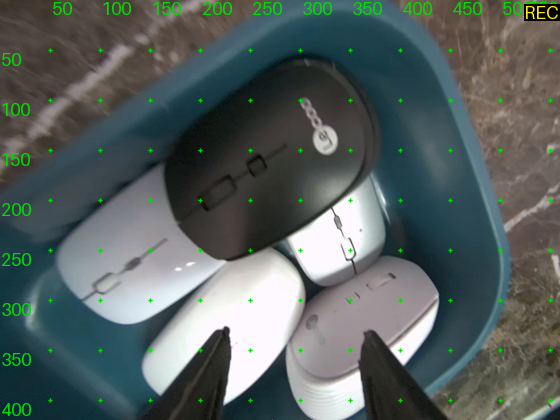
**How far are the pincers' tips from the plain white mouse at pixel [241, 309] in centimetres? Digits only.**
4.0

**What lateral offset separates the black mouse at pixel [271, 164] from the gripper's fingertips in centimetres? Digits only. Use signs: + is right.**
-0.9

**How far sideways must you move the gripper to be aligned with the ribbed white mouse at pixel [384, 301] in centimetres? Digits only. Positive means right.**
4.8

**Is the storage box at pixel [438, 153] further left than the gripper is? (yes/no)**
no

